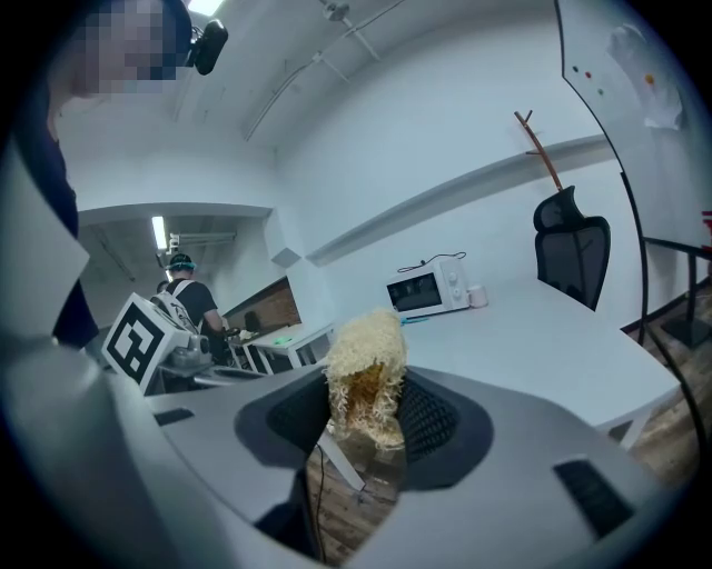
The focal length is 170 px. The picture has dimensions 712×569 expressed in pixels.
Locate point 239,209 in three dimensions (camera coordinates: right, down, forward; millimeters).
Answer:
(-1252, -748, 1424)

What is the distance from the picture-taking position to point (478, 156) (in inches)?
29.66

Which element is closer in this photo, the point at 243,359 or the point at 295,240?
the point at 295,240

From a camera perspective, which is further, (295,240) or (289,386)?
(295,240)

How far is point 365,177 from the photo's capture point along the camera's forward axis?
1.207m

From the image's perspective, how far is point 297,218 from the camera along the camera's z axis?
67.49 inches

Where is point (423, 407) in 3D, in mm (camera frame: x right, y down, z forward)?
(31, 62, 69)

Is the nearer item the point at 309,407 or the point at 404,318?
the point at 309,407

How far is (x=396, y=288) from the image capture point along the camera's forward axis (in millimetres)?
876

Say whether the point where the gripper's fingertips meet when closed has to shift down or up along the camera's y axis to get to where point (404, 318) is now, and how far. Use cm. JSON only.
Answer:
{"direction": "down", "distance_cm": 14.4}

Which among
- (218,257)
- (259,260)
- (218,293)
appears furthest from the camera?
(218,293)

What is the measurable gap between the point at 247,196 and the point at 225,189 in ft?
0.774

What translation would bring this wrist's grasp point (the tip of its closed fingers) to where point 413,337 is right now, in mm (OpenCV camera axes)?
(219, 174, 543)

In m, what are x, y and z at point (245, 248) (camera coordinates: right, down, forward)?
(-2.190, -0.635, 2.762)

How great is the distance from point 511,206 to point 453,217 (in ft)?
1.294

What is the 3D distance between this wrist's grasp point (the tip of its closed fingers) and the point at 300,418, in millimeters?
48

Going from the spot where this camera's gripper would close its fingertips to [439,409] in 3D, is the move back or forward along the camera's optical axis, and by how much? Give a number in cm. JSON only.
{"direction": "back", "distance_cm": 4.8}

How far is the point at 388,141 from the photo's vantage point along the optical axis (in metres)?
1.047

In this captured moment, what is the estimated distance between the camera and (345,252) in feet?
5.314

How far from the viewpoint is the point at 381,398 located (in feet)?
0.281

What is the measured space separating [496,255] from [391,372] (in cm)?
120.9

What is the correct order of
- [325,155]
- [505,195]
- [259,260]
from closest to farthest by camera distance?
[505,195] → [325,155] → [259,260]

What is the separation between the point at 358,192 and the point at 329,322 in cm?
117.7

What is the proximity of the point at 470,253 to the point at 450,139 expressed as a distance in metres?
0.782

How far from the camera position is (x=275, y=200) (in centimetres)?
165.9

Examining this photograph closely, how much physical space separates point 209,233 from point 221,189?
91.64 inches

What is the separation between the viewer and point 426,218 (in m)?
1.142
